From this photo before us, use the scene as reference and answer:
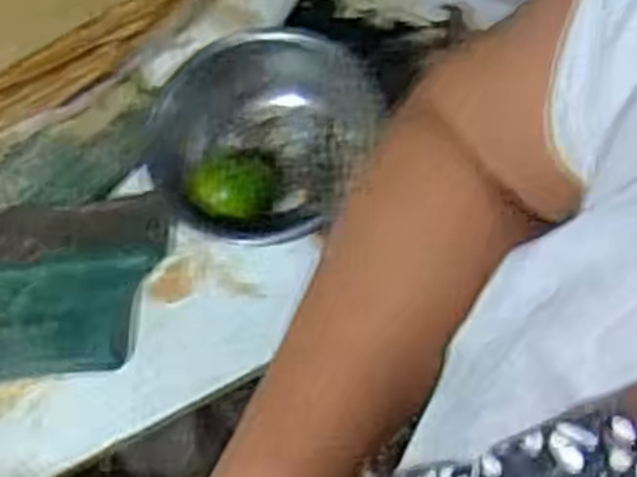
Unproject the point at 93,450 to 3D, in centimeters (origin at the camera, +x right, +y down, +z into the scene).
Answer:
(-14.4, 13.5, 63.5)

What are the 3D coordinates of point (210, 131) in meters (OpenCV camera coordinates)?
(-0.082, -0.081, 0.740)

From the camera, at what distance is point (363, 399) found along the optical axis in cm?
37.2

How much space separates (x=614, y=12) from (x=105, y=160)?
51.6cm

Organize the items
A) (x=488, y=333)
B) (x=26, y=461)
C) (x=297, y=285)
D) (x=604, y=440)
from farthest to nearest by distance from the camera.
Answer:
(x=297, y=285), (x=26, y=461), (x=488, y=333), (x=604, y=440)

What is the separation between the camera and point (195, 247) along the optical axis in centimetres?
69.0

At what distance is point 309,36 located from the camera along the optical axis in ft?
2.350

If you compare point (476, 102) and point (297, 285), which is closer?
point (476, 102)

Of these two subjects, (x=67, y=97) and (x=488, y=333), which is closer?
(x=488, y=333)

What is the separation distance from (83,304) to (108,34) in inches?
7.92

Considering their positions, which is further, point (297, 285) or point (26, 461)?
point (297, 285)

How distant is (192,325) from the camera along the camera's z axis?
676 millimetres

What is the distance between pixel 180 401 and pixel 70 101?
0.241 m

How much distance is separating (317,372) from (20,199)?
0.417 meters

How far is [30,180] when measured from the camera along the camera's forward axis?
0.724 meters

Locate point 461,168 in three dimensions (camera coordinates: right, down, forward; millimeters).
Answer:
(56, -27, 386)

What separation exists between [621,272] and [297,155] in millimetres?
508

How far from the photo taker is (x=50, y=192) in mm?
720

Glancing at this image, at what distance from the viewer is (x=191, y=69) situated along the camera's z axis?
0.721 metres

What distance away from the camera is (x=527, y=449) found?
0.793 feet

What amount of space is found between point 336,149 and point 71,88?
0.201m

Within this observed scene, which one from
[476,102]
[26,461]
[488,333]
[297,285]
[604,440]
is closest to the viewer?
[604,440]

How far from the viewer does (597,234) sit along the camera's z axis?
0.242m
